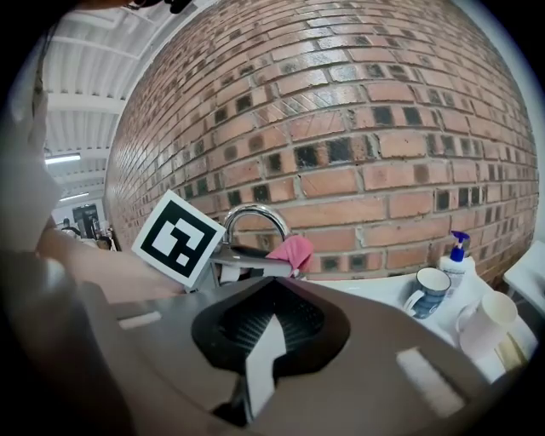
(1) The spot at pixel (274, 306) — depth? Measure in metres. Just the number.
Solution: 0.10
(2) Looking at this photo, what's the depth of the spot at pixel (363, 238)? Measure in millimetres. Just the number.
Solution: 239
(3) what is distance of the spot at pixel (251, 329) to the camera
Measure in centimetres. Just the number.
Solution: 7
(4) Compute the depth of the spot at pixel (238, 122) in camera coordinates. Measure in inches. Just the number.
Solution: 11
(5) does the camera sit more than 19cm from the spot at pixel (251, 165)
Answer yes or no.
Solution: yes
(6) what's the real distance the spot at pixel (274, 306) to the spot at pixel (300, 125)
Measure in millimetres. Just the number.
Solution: 305
